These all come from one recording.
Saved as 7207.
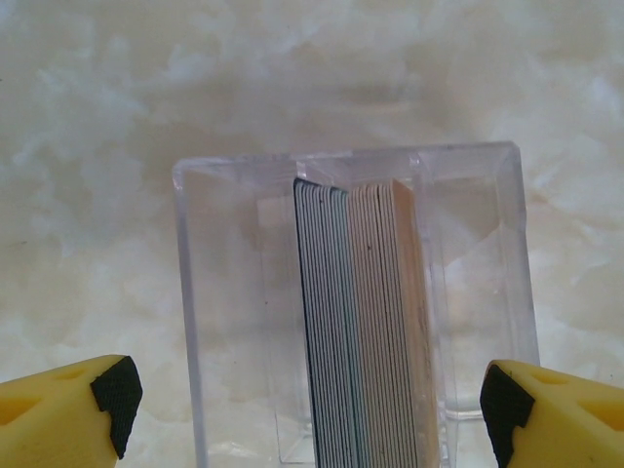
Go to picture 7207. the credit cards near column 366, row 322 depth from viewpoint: 9 centimetres
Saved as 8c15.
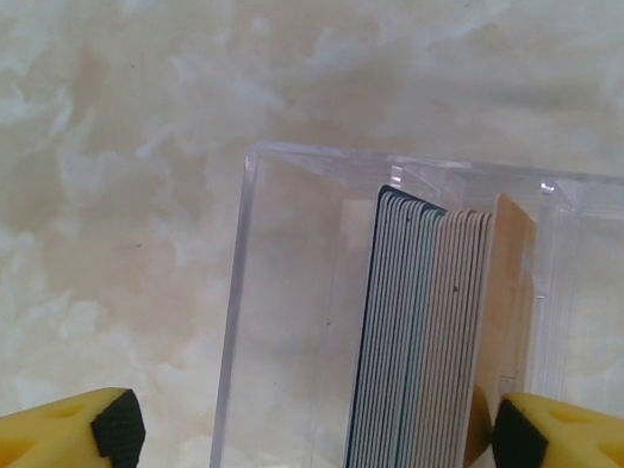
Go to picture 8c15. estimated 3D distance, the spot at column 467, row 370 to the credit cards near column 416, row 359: 1 centimetre
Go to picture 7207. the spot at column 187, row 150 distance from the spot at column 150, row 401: 11 centimetres
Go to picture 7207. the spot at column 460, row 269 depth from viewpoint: 16 centimetres
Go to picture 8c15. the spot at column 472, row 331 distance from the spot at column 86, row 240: 16 centimetres
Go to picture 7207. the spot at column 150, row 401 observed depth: 16 centimetres
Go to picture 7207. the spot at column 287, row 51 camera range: 17 centimetres
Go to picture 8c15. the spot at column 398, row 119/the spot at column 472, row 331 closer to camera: The spot at column 472, row 331
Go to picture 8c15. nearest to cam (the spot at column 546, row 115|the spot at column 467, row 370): The spot at column 467, row 370
